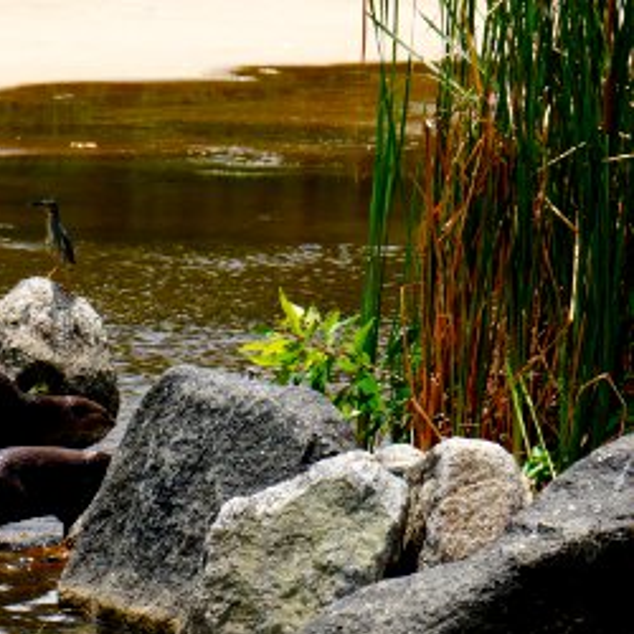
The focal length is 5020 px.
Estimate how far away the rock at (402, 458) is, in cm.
1643.7
